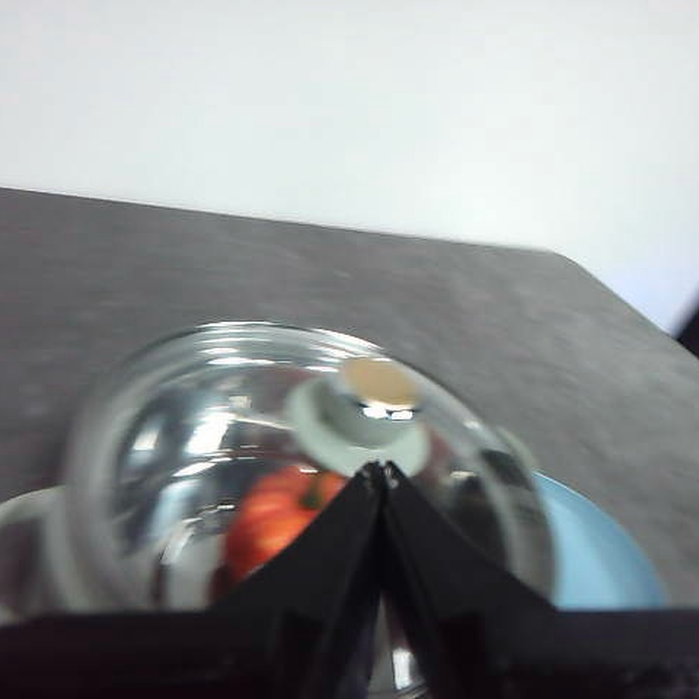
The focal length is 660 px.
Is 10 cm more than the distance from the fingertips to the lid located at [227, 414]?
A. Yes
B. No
B.
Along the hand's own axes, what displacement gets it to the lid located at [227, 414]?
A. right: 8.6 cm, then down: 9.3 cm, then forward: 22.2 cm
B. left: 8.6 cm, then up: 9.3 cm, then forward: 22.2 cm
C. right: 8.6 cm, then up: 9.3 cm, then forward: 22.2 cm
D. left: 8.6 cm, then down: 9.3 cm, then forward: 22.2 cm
D.
